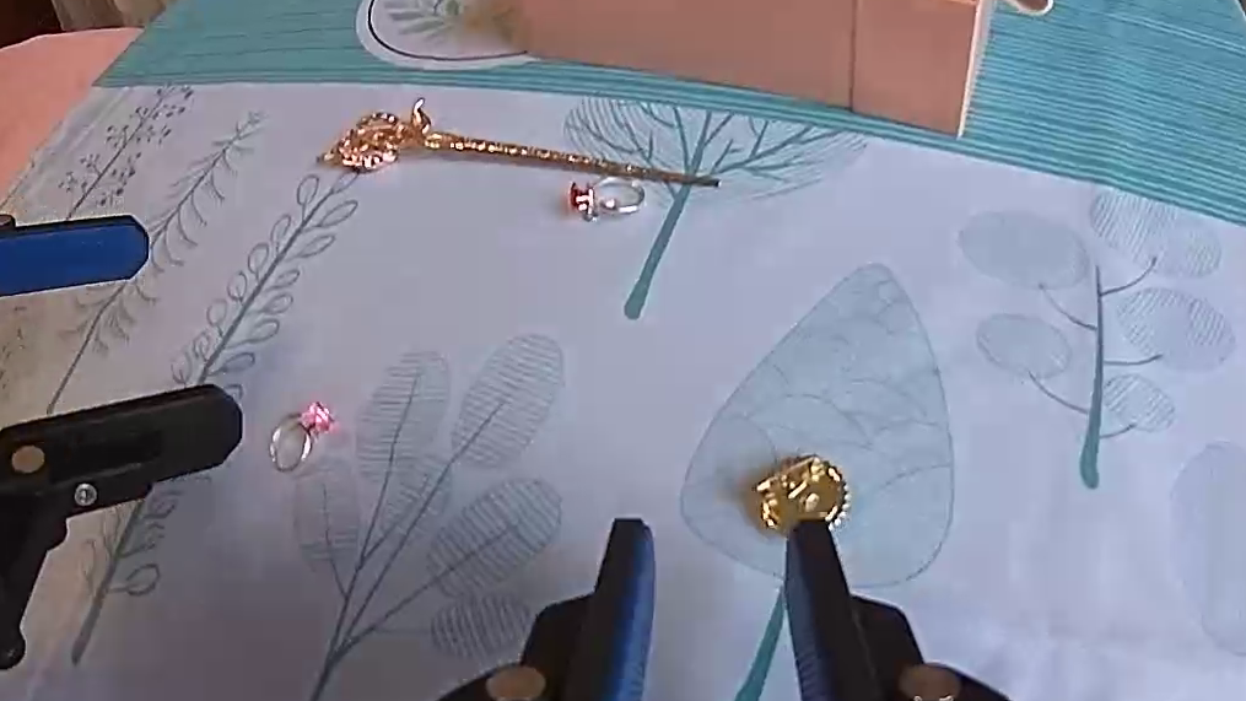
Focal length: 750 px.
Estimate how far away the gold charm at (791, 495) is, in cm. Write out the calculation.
Physical size ≈ 2.1 cm
Endpoints: (752, 504), (847, 484)
Size in the image = sqrt((847 - 752)^2 + (504 - 484)^2) = 97 px
Distance = focal length * physical size / size in the image = 750 * 2.1 / 97 = 16.2 cm
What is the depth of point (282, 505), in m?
0.173
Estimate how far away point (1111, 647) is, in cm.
13.5
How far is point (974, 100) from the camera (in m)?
0.235
